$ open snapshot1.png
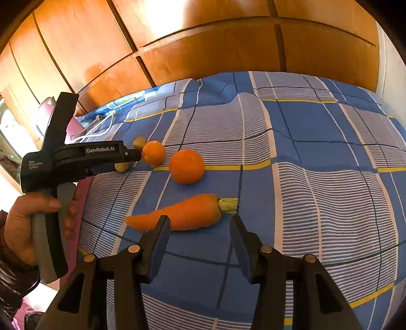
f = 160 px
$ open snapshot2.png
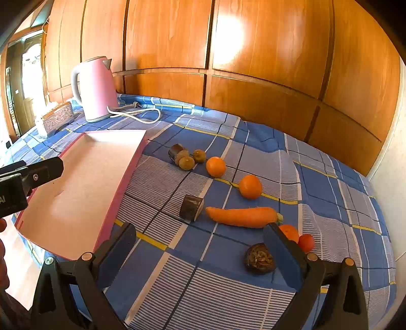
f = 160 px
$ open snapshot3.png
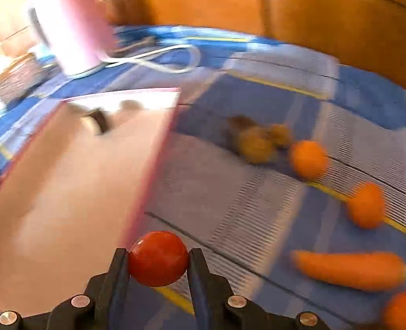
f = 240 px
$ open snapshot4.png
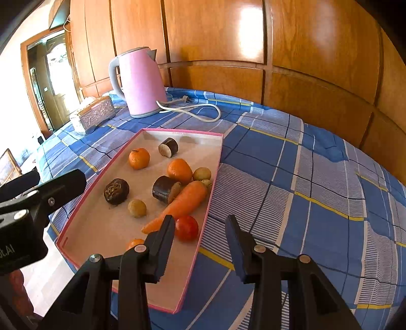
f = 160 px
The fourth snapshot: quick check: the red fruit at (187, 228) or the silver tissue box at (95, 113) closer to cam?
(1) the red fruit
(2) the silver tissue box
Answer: 1
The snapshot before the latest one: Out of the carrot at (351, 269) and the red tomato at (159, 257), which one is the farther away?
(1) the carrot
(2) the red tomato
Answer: 1
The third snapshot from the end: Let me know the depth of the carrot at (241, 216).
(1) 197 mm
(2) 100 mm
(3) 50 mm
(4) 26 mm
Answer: 1
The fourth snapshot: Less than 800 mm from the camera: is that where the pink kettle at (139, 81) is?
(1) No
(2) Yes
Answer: 2
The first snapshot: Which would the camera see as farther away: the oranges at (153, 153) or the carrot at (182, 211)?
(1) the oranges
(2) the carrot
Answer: 1
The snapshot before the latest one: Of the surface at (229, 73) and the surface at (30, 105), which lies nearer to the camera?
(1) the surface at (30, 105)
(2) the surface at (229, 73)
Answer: 2
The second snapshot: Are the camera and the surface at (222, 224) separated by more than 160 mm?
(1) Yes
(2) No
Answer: 1
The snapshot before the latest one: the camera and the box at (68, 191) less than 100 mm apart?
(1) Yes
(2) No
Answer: 2
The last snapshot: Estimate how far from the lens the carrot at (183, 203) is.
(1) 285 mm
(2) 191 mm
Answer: 2
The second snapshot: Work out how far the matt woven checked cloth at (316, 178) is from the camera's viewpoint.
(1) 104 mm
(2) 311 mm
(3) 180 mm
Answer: 2
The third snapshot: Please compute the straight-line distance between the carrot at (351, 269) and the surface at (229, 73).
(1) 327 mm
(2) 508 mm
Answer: 1
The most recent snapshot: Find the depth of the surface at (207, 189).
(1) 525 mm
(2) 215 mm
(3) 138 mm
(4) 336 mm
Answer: 2
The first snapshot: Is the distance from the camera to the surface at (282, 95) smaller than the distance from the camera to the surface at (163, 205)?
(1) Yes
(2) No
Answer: 2
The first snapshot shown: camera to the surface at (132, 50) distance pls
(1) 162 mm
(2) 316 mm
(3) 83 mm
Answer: 2
